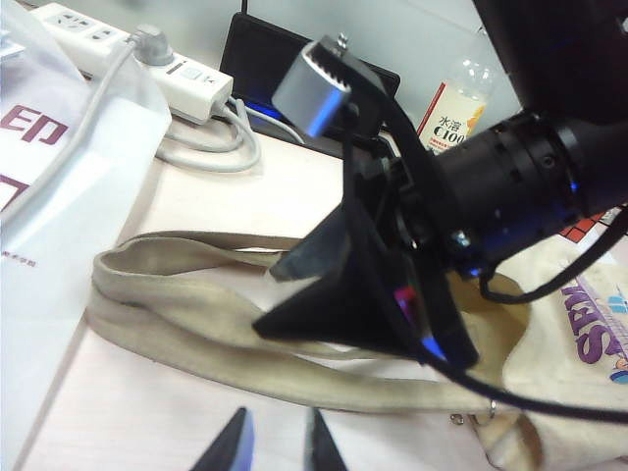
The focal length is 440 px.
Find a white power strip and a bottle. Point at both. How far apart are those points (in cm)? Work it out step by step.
White power strip: pixel (194, 88), depth: about 42.4 cm
Bottle: pixel (456, 107), depth: about 56.0 cm
Difference in the image plane: about 29.0 cm
Depth difference = 56.0 - 42.4 = 13.6 cm
Total distance = sqrt(difference in the image plane^2 + depth difference^2) = sqrt(29.0^2 + 13.6^2) = 32.0 cm
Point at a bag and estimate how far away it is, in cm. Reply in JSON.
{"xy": [162, 311], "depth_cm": 22.6}
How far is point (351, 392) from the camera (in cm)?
26.2
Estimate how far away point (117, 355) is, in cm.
23.2
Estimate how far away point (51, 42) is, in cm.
39.9
